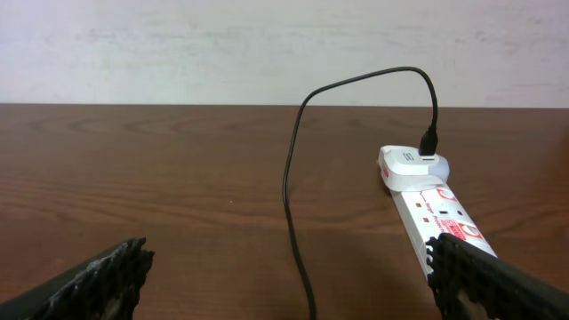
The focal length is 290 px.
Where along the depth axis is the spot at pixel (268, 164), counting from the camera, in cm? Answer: 43 cm
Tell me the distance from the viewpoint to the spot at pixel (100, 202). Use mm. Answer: 369 mm
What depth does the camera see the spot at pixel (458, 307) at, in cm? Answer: 8 cm
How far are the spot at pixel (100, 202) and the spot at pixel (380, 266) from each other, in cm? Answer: 35 cm
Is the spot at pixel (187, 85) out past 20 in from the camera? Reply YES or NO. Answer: YES
